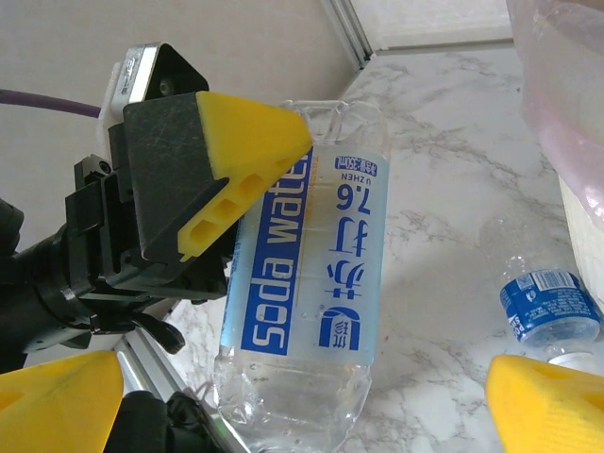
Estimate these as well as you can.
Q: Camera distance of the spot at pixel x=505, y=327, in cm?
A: 36.3cm or so.
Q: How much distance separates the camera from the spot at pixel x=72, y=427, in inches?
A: Maybe 3.0in.
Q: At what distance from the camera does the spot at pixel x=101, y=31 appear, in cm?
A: Its depth is about 52.0cm.
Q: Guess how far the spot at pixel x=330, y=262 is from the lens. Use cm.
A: I'd estimate 12.7cm.
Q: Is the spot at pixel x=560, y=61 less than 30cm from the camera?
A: Yes.
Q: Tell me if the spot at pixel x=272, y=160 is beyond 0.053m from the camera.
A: Yes.
